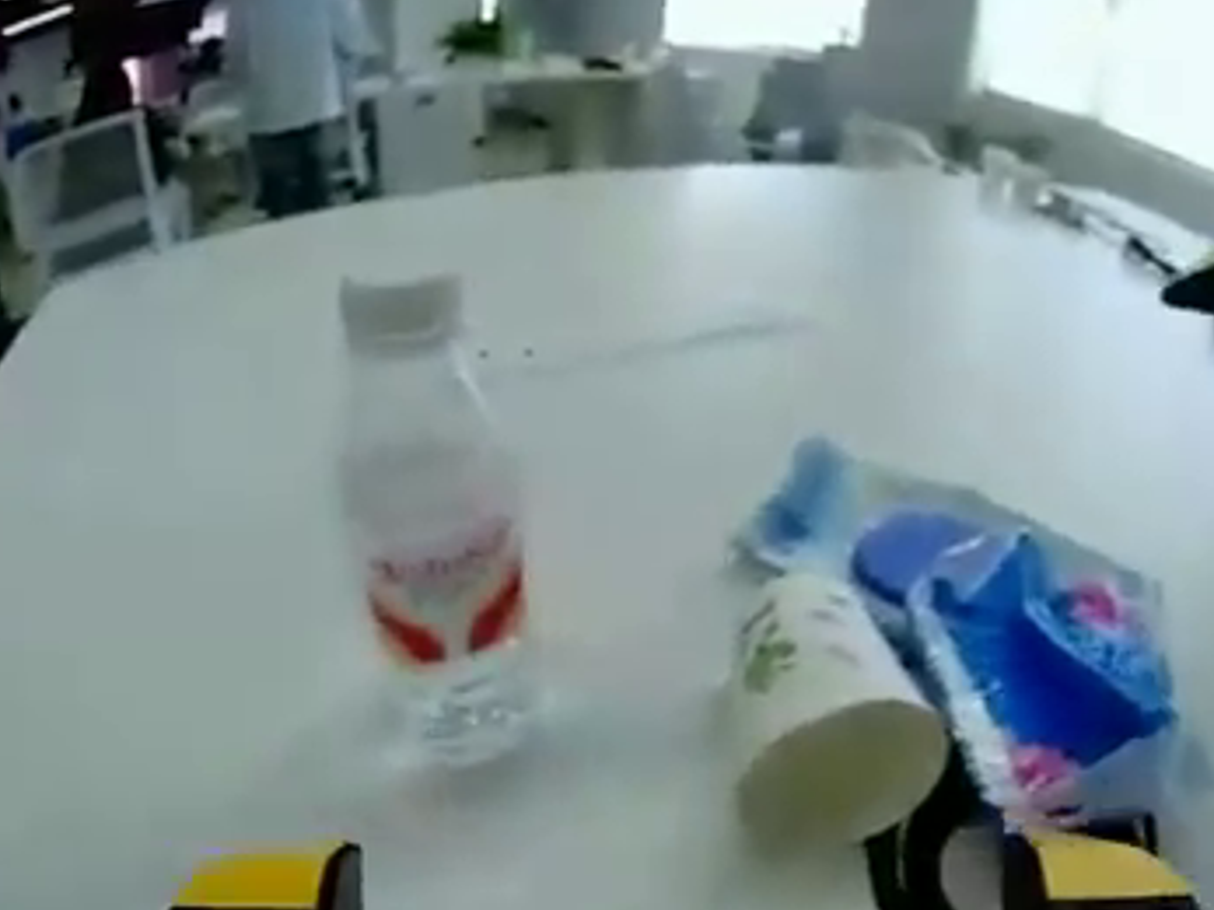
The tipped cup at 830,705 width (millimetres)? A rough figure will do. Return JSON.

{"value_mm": 62}

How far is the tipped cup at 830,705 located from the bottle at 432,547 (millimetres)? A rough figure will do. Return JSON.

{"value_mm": 120}

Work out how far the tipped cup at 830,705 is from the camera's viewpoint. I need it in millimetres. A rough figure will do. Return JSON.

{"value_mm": 206}

